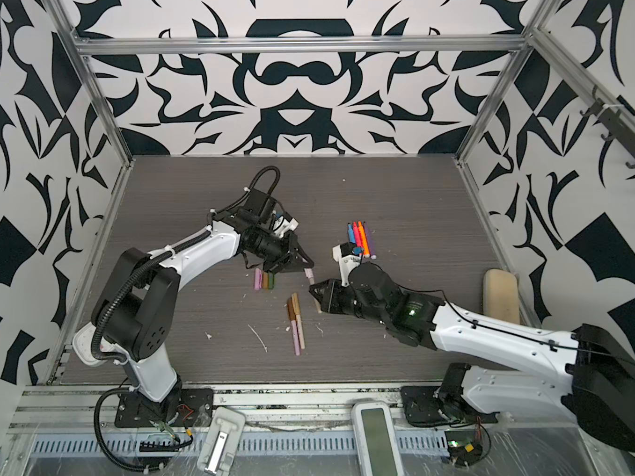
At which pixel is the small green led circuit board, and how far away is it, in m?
(464, 445), 0.715 m
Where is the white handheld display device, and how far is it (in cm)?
(377, 446), 67.0 cm
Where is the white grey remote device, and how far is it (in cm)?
(220, 447), 68.7 cm
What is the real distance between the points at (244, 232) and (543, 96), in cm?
83.9
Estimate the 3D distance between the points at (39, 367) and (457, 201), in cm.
122.7
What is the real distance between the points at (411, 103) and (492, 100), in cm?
23.4
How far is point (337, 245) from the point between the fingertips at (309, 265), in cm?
11.0
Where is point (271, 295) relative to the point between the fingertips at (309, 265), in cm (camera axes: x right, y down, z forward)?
-9.1, 9.3, 7.8
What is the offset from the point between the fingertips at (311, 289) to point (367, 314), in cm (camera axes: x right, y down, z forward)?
8.9, 0.7, -14.3
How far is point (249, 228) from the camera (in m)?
0.670
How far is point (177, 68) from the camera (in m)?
1.015
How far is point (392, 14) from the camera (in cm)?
90.5
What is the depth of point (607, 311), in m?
0.722
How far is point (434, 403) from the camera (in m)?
0.749
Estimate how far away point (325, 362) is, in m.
0.811
